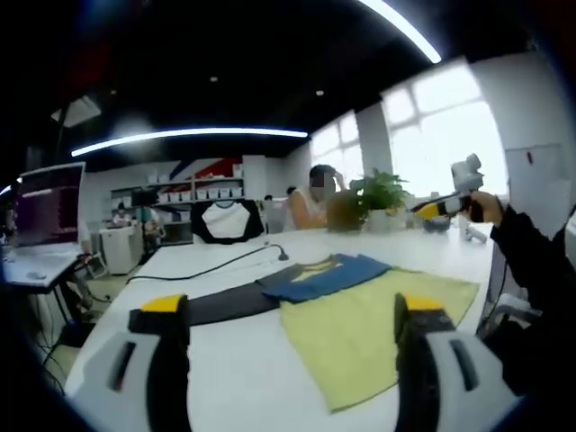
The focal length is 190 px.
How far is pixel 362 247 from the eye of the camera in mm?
699

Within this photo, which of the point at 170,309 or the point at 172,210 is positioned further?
the point at 172,210

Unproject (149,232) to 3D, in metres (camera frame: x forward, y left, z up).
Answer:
(3.099, 3.026, -0.410)

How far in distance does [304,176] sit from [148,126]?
4025mm

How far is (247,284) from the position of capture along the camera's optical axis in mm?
432

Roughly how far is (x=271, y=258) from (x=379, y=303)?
0.444 meters

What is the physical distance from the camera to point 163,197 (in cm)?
422.2

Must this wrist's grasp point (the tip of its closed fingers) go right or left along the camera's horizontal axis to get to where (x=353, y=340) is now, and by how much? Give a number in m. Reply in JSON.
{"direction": "right", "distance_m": 0.085}

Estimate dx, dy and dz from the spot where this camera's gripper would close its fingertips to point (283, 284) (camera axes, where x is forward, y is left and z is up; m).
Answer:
(0.297, 0.022, -0.119)

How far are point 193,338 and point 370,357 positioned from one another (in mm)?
254

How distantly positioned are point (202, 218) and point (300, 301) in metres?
0.984

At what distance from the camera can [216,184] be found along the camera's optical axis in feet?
15.868

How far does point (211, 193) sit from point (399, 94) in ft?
15.834

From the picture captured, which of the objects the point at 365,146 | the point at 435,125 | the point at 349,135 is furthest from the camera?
the point at 349,135

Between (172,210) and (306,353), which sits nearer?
(306,353)

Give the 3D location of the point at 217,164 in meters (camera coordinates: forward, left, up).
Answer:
(5.018, 2.210, 1.419)

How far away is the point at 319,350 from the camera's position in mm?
196

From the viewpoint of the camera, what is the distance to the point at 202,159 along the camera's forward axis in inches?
191.92

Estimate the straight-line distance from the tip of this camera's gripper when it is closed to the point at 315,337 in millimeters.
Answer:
167

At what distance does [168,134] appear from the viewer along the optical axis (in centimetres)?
293.5

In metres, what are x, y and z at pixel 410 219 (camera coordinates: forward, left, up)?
(0.973, -0.706, -0.036)

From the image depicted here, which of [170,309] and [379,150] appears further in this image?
[379,150]

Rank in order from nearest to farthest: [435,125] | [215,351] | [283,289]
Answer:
[215,351]
[283,289]
[435,125]

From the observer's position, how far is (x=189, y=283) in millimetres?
426

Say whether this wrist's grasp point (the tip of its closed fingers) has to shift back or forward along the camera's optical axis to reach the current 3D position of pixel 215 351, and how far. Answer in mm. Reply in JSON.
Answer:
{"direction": "forward", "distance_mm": 67}

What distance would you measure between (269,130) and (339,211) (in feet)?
10.764

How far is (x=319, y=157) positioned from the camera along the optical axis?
14.140 feet
